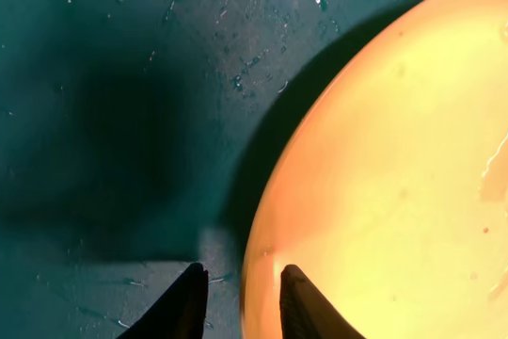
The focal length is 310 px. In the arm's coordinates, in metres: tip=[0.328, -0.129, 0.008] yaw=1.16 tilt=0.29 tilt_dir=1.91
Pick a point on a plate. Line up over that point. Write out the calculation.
Plate: at (412, 188)
Where the gripper would land: (233, 256)
Gap right in the picture ~ 0.067 m
Gap up in the picture ~ 0.022 m
Picture right, in the arm's axes = (cos(yaw), sin(yaw)) = (cos(1.16), sin(1.16)) = (0.399, 0.917)
Picture up, in the arm's axes = (-sin(yaw), cos(yaw)) = (-0.917, 0.399)
Move = gap right * picture right + gap up * picture up = 0.067 * (0.399, 0.917) + 0.022 * (-0.917, 0.399) = (0.007, 0.070) m
New position = tip + move = (0.328, -0.129) + (0.007, 0.070) = (0.335, -0.059) m
Length of the move = sqrt(0.007**2 + 0.070**2) = 0.070 m
Lined up before moving (within 0.02 m)? 0.070 >= 0.02, so no
